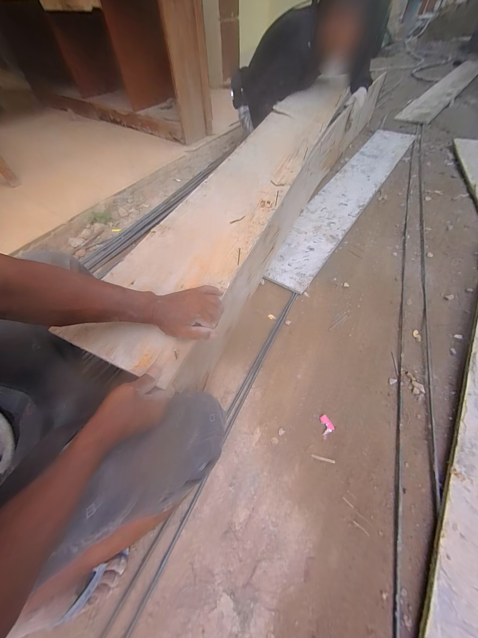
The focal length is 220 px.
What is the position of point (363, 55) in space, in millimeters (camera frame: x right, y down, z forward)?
(555, -1179, 952)

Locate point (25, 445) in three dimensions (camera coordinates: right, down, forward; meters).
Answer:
(-0.274, 0.161, 0.285)

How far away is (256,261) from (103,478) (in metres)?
0.560

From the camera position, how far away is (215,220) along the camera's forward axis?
559mm

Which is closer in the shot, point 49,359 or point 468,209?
point 49,359

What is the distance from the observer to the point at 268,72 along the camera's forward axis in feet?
3.483

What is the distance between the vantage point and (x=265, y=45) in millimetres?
1050

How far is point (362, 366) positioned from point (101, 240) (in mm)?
1131

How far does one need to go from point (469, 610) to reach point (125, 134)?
8.264 feet

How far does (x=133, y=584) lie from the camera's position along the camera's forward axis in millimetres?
427

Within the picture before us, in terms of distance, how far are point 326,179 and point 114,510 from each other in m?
1.523

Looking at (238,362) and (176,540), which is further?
(238,362)

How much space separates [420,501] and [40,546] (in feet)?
2.172

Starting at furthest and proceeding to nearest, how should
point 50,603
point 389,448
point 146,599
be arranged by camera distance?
point 389,448, point 146,599, point 50,603

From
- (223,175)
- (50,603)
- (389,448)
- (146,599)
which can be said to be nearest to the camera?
(50,603)

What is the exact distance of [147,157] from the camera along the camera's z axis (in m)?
1.496

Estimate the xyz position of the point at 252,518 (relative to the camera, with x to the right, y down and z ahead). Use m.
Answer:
(0.028, 0.416, 0.472)

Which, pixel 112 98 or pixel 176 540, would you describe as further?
pixel 112 98

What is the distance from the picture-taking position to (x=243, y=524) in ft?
1.532

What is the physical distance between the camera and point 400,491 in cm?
49.4

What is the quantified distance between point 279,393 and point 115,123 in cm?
216.9

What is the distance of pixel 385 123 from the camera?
1634 mm

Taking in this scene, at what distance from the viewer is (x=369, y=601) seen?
1.354ft
